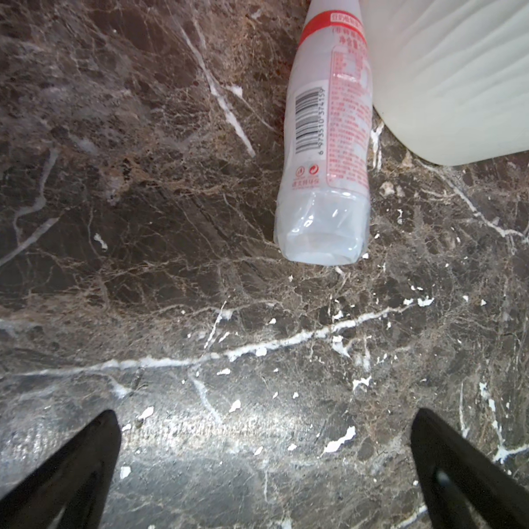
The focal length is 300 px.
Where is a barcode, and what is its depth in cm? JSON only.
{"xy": [311, 100], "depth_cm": 17.1}
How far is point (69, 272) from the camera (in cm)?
15.8
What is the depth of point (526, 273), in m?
0.335
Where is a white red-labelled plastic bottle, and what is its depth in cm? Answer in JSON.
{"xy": [322, 195], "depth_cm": 15.7}
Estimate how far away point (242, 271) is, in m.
0.199
